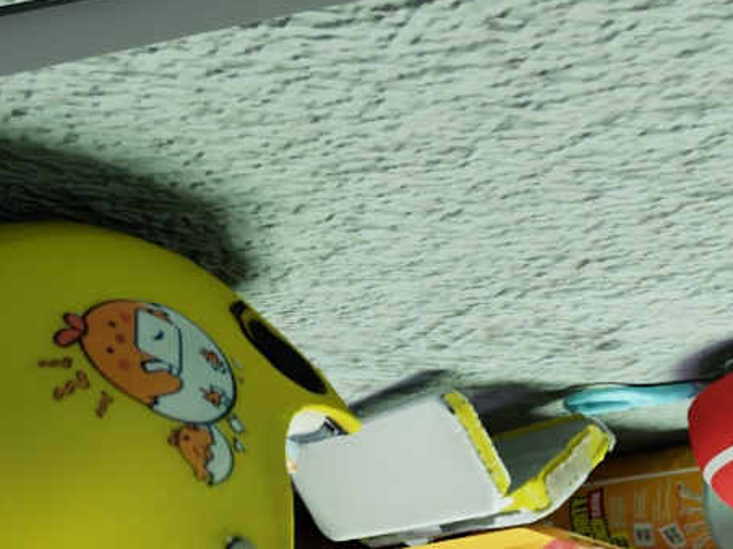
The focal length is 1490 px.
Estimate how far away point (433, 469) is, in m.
0.717
